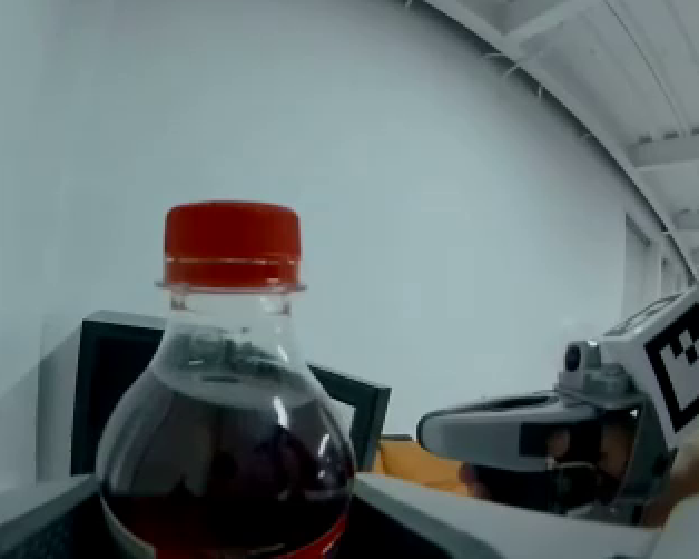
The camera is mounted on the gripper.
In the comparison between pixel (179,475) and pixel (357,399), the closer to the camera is pixel (179,475).
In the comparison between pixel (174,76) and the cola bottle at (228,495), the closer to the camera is the cola bottle at (228,495).
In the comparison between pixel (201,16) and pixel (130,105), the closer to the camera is pixel (130,105).
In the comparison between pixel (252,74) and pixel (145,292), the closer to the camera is pixel (145,292).
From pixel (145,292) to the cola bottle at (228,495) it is 1031mm.
